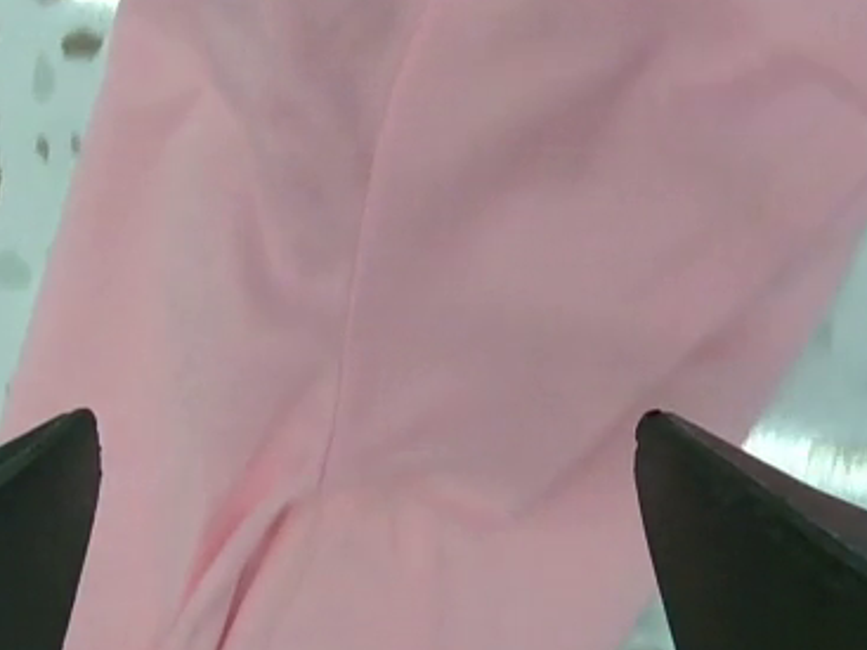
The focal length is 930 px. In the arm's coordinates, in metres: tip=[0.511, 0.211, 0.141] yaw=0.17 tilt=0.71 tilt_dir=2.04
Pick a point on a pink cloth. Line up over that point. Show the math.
Pink cloth: at (520, 211)
Going straight down, the gripper lands at: (474, 295)
Error right in the picture ≈ 0.012 m
Error up in the picture ≈ 0.025 m
Picture right, in the arm's axes = (cos(yaw), sin(yaw)) = (cos(0.17), sin(0.17)) = (0.986, 0.169)
Picture up, in the arm's axes = (-sin(yaw), cos(yaw)) = (-0.169, 0.986)
Move = error right · picture right + error up · picture up = 0.012 · (0.986, 0.169) + 0.025 · (-0.169, 0.986) = (0.008, 0.027) m
Target = tip + move = (0.511, 0.211) + (0.008, 0.027) = (0.519, 0.238) m
Distance to move = √(0.008² + 0.027²) = 0.028 m
Lined up already (within 0.02 m)? 0.028 ≥ 0.02, so no
